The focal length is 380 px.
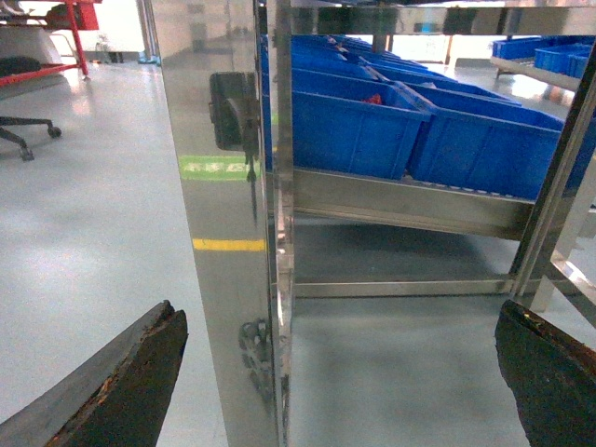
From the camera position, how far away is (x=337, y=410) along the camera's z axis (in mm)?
692

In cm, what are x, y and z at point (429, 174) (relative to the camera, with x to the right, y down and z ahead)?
(29.4, -13.4, 87.7)

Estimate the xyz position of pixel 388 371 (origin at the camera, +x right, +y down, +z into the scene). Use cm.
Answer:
(17.4, 28.9, 77.1)

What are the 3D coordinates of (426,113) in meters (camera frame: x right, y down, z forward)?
(0.261, -0.253, 0.795)

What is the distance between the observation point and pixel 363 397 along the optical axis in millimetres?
717

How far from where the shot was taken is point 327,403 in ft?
2.306

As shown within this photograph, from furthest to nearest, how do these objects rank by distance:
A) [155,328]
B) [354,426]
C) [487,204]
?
[487,204]
[354,426]
[155,328]

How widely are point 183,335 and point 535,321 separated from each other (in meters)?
0.086

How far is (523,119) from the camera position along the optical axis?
3.748ft

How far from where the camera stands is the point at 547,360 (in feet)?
0.265

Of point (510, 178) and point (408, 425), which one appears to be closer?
point (408, 425)

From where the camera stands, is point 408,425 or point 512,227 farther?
point 512,227

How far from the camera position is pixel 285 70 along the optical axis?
640 mm

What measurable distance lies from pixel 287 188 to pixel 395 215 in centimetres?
29.5

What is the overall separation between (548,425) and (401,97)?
3.165ft

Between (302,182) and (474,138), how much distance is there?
0.397 metres

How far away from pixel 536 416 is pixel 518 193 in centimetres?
96.4

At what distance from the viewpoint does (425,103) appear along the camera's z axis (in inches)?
32.73

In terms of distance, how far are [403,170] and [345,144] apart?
15.2 centimetres

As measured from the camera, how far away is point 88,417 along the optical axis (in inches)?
2.46

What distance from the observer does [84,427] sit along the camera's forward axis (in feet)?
0.202

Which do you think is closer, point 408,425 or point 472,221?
point 408,425

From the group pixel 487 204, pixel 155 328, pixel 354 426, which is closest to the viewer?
pixel 155 328
